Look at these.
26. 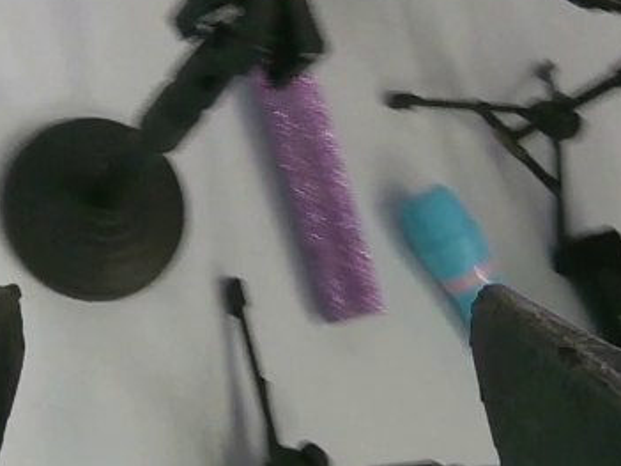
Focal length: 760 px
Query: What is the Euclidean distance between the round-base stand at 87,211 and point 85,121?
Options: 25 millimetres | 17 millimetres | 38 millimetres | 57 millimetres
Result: 57 millimetres
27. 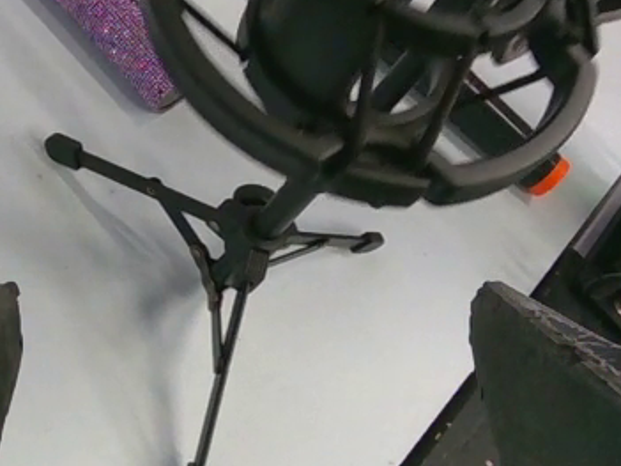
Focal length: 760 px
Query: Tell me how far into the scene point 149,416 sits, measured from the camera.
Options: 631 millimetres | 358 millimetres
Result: 358 millimetres
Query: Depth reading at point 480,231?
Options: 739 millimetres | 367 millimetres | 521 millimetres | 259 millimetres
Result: 521 millimetres
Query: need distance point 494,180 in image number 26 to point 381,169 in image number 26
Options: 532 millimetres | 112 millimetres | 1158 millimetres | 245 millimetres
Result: 112 millimetres
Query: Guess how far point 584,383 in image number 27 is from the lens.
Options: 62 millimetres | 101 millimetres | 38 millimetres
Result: 101 millimetres
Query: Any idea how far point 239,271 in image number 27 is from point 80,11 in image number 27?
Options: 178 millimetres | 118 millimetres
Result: 178 millimetres
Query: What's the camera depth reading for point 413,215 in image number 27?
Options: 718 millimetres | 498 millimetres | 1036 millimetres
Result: 498 millimetres
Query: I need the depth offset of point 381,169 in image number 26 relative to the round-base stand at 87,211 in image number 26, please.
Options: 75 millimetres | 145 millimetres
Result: 145 millimetres
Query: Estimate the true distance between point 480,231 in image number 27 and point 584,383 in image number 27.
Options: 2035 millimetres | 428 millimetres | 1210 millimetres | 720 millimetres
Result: 428 millimetres
